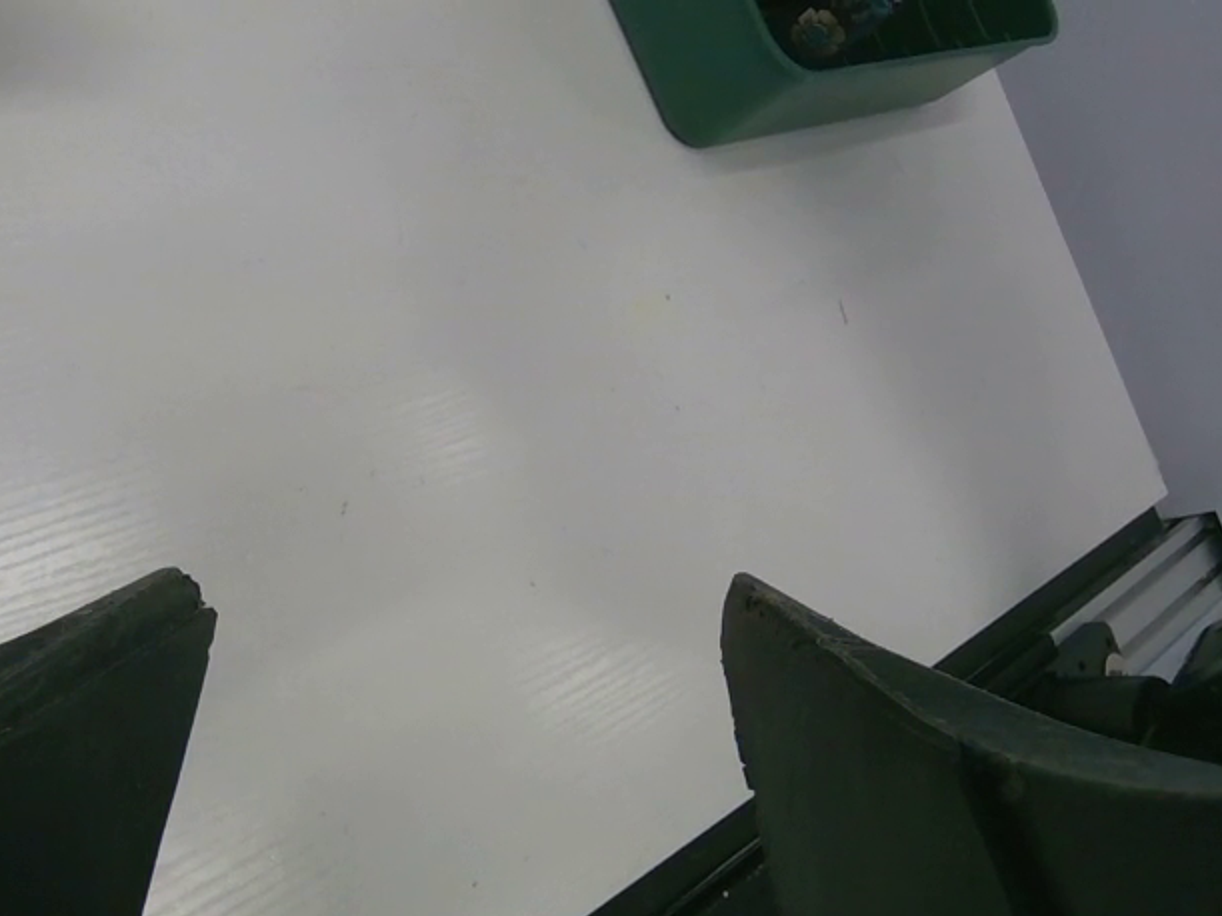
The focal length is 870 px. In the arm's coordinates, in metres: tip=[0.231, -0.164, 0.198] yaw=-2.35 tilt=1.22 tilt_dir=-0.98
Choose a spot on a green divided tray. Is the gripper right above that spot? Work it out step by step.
Green divided tray: pixel (733, 89)
Spot straight below the gripper: (230, 662)
Offset right in the picture ≈ 0.213 m
Offset up in the picture ≈ 0.289 m
Picture right, in the arm's axes = (cos(yaw), sin(yaw)) = (cos(-2.35), sin(-2.35)) = (-0.703, -0.711)
Picture up, in the arm's axes = (-sin(yaw), cos(yaw)) = (0.711, -0.703)
Move = offset right × picture right + offset up × picture up = 0.213 × (-0.703, -0.711) + 0.289 × (0.711, -0.703) = (0.056, -0.355) m
New position = tip + move = (0.231, -0.164) + (0.056, -0.355) = (0.287, -0.519) m
Distance to move = √(0.056² + (-0.355)²) = 0.359 m
Lined up (within 0.02 m)? 0.359 ≥ 0.02, so no
